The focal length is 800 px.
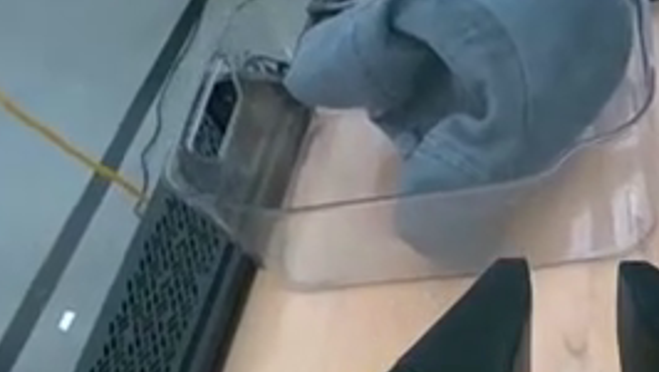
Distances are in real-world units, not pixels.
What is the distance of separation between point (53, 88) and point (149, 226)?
212.5cm

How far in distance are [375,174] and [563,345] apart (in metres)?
0.180

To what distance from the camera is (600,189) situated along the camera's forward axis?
0.402 meters

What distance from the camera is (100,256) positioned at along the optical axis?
1.993 m

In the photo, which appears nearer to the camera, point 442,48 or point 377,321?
point 442,48

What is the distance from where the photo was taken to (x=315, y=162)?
1.826 ft

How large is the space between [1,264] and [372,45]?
1922 millimetres

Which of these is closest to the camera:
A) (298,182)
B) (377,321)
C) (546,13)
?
(546,13)

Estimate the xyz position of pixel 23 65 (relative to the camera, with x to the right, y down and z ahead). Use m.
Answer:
(-0.931, -0.379, 2.700)

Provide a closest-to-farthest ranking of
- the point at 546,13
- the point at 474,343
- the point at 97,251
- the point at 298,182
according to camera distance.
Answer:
the point at 474,343, the point at 546,13, the point at 298,182, the point at 97,251

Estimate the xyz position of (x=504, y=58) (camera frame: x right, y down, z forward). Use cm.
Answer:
(8.2, -6.0, 36.6)

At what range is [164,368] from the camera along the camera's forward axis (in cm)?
47.0

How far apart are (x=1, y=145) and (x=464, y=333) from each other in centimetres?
257.5

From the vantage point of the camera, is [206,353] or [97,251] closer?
[206,353]

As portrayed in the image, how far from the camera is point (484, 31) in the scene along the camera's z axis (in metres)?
0.366

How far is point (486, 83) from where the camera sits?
1.233ft

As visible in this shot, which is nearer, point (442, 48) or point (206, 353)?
point (442, 48)

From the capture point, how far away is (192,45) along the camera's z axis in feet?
7.896

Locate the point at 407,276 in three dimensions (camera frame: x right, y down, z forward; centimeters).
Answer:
(4.5, 5.1, 45.9)

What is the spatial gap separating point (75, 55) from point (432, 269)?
2.364 metres

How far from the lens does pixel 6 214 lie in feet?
7.401

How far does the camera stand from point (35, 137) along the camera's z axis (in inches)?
95.98

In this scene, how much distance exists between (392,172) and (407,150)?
7.8 centimetres
